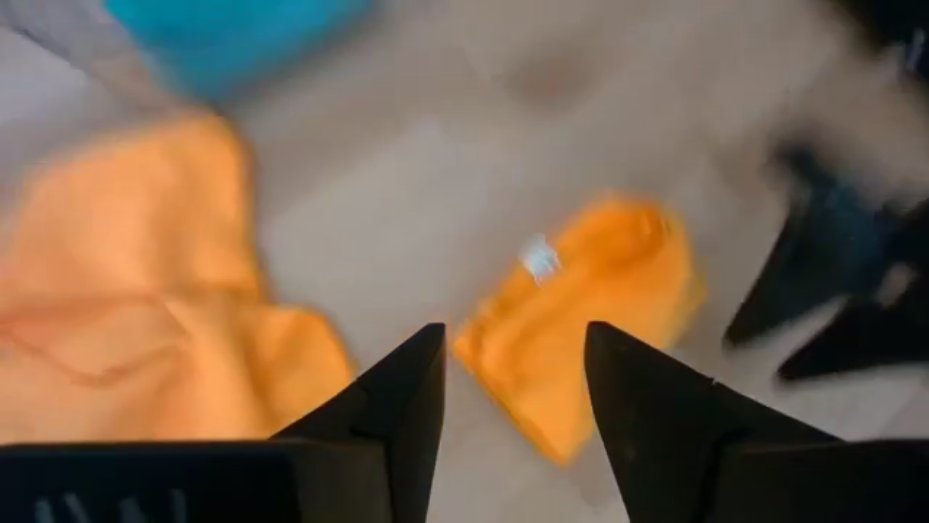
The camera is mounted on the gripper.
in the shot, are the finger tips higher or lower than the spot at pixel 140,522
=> In the shot, the finger tips appear higher than the spot at pixel 140,522.
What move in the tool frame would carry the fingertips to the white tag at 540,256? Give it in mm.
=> It's 35 mm right, 40 mm down and 187 mm forward.
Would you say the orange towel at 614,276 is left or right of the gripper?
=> My answer: right.
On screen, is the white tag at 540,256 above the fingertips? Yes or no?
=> Yes.
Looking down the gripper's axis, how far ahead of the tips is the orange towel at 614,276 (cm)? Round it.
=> 18 cm more.
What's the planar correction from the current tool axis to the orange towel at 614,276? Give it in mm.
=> Go 82 mm right and 52 mm down.
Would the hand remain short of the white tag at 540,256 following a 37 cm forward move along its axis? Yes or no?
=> no
